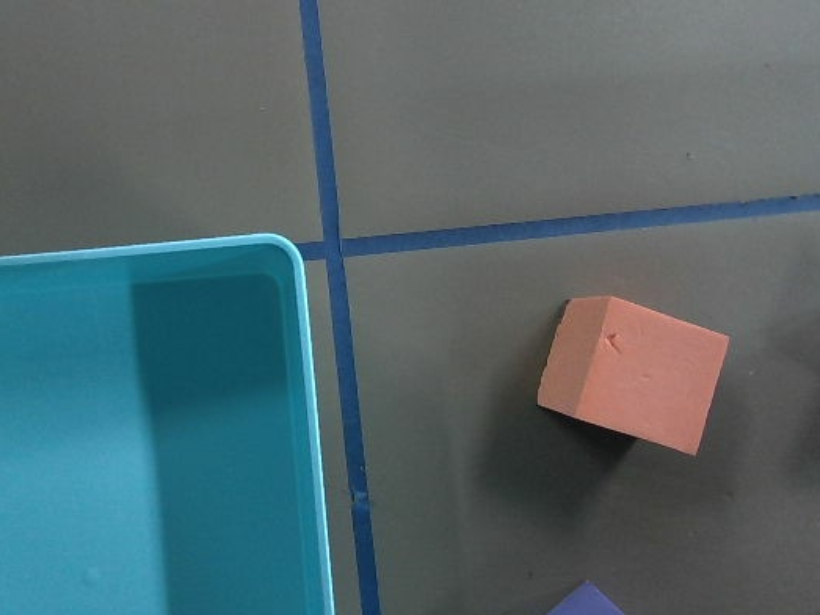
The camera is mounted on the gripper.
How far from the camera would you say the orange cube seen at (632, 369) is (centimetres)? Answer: 34.9 cm
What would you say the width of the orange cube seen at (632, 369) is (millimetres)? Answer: 81 mm
